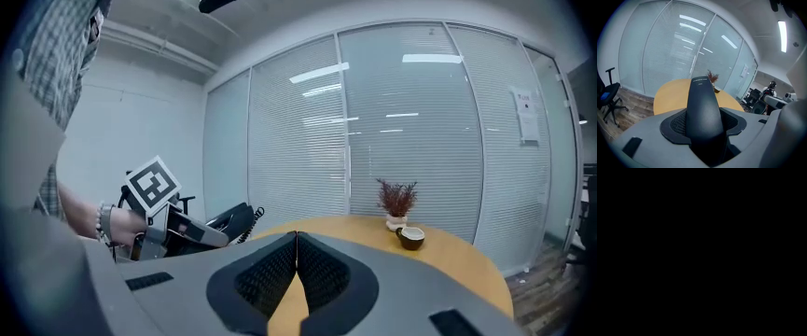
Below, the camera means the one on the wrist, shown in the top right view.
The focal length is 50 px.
From the table at (669, 96) to the spot at (684, 71) it is 27.0 inches.
The spot at (739, 67) is farther from the camera than the spot at (671, 43) by 26.2 inches.
The segment joining the spot at (720, 68) and the spot at (671, 43) has a length of 44.5 inches.
Checking the spot at (716, 90) against the table at (669, 96), the farther from the camera turns out to be the spot at (716, 90).
The real-world distance between the spot at (670, 96) and the spot at (729, 52) is approximately 54.6 inches.
